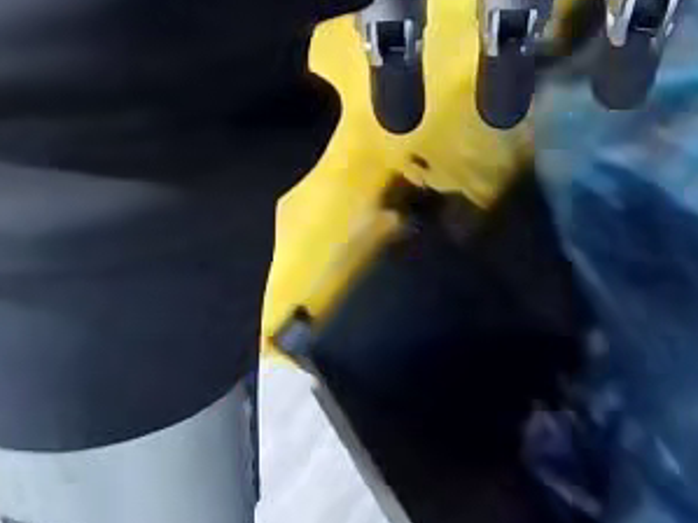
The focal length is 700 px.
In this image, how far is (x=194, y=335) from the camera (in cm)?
6.3

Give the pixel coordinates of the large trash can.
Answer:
(447, 367)

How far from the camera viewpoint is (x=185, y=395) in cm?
6.5

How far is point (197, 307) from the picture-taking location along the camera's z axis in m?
0.061

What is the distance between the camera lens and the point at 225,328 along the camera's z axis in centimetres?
6.5

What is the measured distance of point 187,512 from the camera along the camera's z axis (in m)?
0.072

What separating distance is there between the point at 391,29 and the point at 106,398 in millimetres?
118

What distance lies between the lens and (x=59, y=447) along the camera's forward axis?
0.065 meters

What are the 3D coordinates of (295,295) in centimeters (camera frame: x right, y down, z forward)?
(-3.3, 2.1, 43.7)

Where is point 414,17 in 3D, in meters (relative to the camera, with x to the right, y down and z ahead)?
(0.015, -0.055, 0.156)

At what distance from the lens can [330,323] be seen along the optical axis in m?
0.452

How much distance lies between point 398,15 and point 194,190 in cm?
11.0

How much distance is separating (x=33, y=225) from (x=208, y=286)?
0.014m

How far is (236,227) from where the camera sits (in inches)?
2.34

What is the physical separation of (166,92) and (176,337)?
21 millimetres
